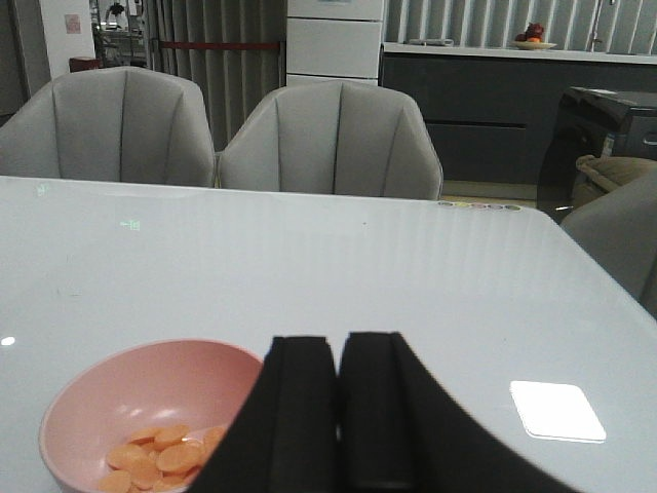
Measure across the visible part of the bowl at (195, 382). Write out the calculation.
Actual size ~ 13.4 cm
Opposite edges: (41, 454), (248, 351)
Apparent size = sqrt((248 - 41)**2 + (454 - 351)**2) = 231 px
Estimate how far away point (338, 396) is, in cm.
10.0
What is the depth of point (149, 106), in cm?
118.4
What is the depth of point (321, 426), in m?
0.085
